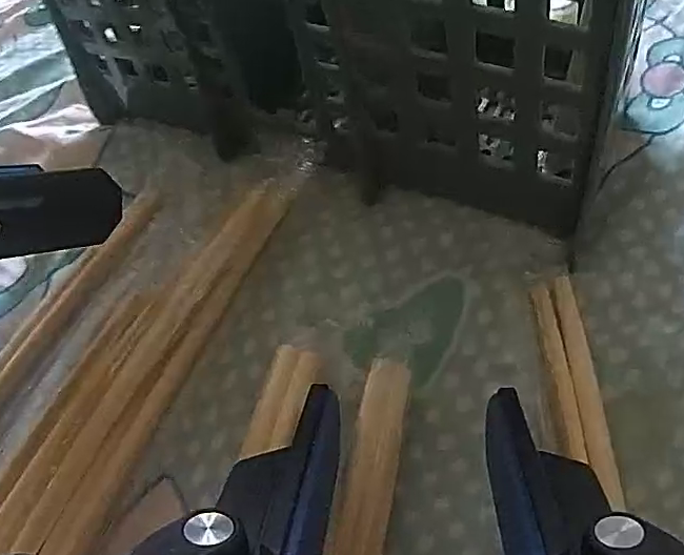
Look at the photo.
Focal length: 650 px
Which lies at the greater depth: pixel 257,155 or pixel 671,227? pixel 257,155
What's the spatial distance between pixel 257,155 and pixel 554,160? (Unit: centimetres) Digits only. 9.0
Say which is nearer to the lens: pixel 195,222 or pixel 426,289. pixel 426,289
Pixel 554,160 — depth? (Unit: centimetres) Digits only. 13.8
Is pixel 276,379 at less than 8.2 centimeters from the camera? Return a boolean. false
